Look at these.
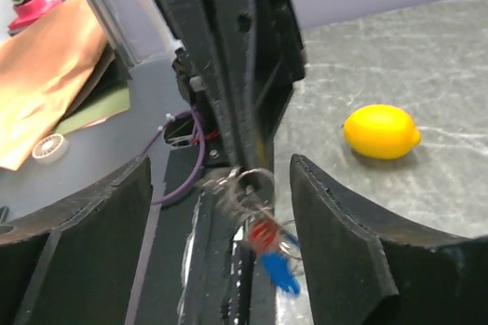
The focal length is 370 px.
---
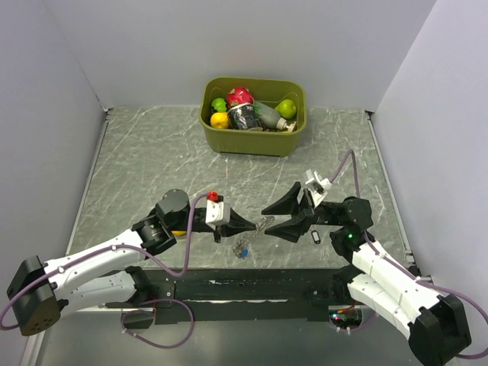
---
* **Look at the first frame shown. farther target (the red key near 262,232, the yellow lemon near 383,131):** yellow lemon
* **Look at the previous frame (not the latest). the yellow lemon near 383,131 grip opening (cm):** 8.5
